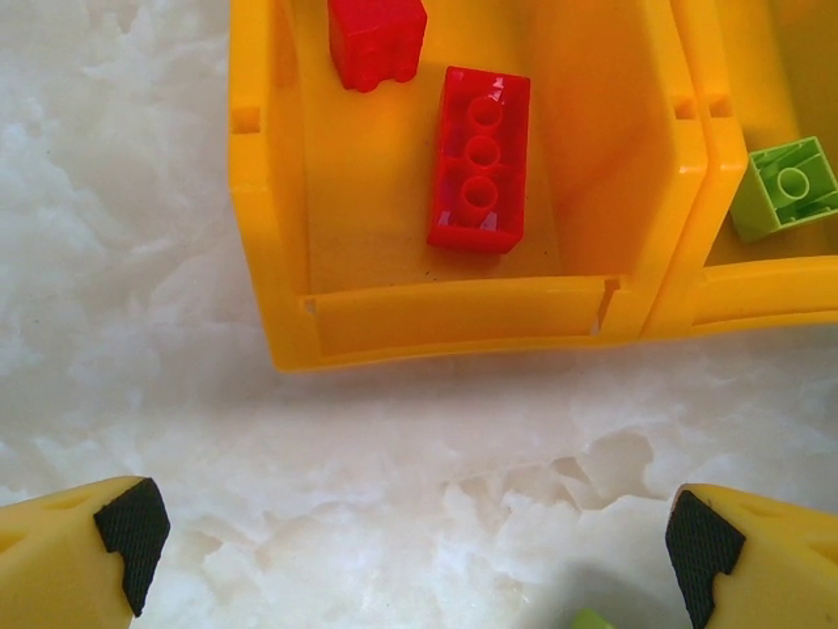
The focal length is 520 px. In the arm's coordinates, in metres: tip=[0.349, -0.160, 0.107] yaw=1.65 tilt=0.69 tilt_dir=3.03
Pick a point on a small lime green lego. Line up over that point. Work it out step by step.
Small lime green lego: at (790, 186)
Where the gripper would land: (374, 469)
Gap right in the image: about 0.162 m
Gap up in the image: about 0.109 m
Image right, in the arm's axes = (cos(yaw), sin(yaw)) = (cos(1.65), sin(1.65)) = (-0.079, 0.997)
Image up, in the arm's axes = (-sin(yaw), cos(yaw)) = (-0.997, -0.079)
Move = gap right * image right + gap up * image up = 0.162 * (-0.079, 0.997) + 0.109 * (-0.997, -0.079) = (-0.121, 0.153) m
Goal = tip + move = (0.349, -0.160) + (-0.121, 0.153) = (0.228, -0.007) m
Distance to move = sqrt((-0.121)^2 + 0.153^2) = 0.195 m
Lined up already (within 0.02 m)? 0.195 >= 0.02, so no
